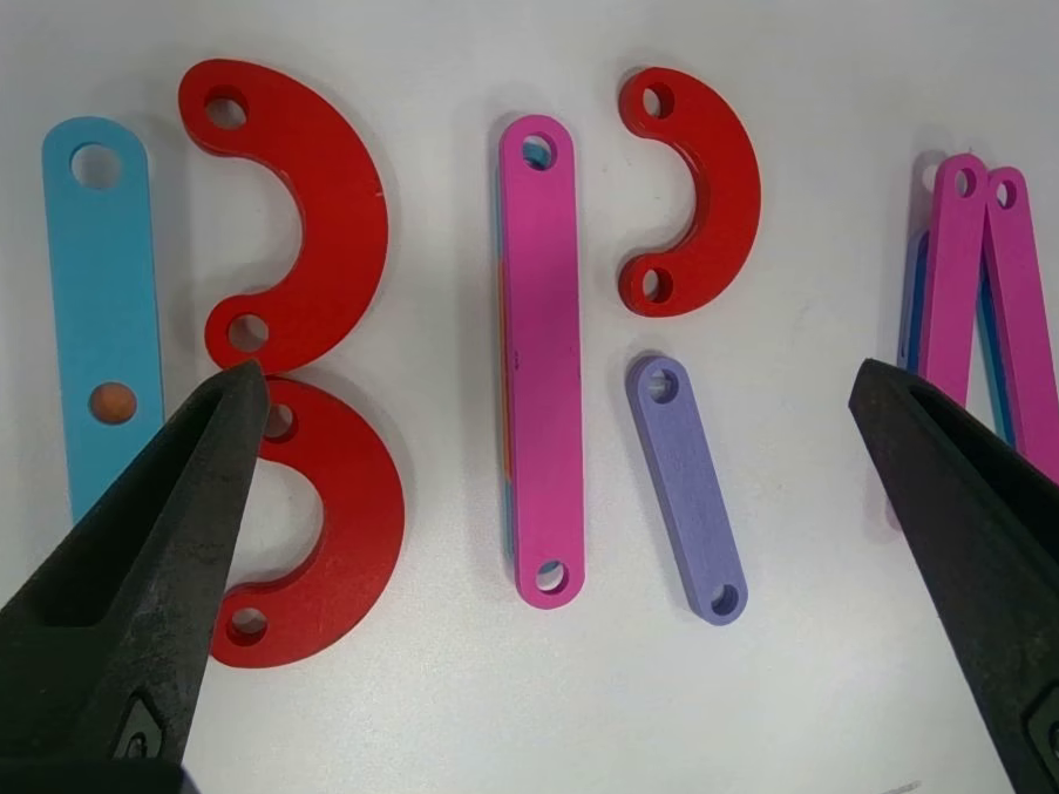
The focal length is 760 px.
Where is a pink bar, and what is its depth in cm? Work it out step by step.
Location: (537, 191)
Opposite edges: (535, 115), (550, 607)
Apparent size = sqrt((550 - 535)^2 + (607 - 115)^2) = 492 px
Actual size: about 13.2 cm
Depth = focal length * actual size / apparent size = 760 * 13.2 / 492 = 20.4 cm
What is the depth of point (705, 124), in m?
0.21
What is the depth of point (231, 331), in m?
0.18
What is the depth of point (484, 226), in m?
0.20
